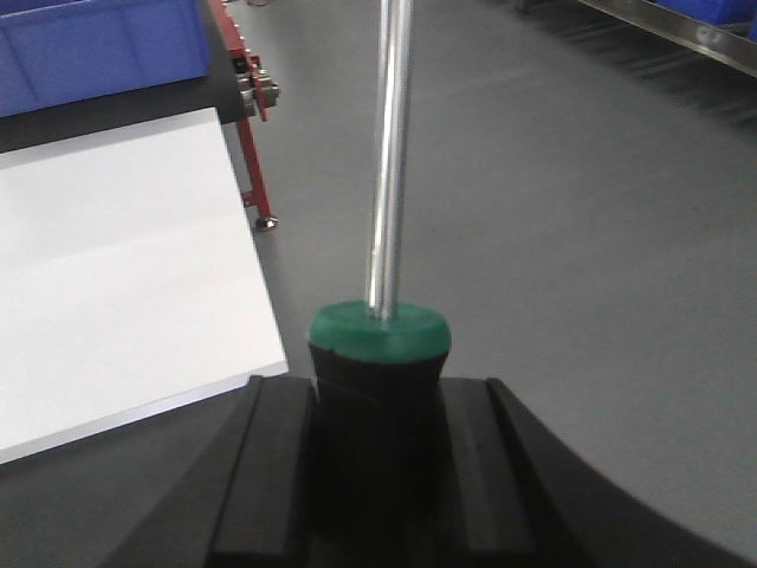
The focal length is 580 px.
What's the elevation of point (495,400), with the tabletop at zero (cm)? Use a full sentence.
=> Relative to the tabletop, the height of point (495,400) is 40.6 cm.
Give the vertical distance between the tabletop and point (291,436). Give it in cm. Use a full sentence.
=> Point (291,436) is 41.3 cm above the tabletop.
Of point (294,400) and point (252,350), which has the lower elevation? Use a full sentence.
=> The one that's lower is point (252,350).
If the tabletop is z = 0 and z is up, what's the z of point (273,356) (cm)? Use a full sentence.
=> Relative to the tabletop, the height of point (273,356) is 0.0 cm.
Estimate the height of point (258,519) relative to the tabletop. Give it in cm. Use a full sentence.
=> Relative to the tabletop, the height of point (258,519) is 42.2 cm.
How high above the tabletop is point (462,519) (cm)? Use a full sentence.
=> Measured up from the tabletop, point (462,519) is at 41.6 cm.
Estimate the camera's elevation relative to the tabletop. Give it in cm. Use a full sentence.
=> The camera is 49.2 cm above the tabletop.
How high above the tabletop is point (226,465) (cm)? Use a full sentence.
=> Point (226,465) is 41.7 cm above the tabletop.
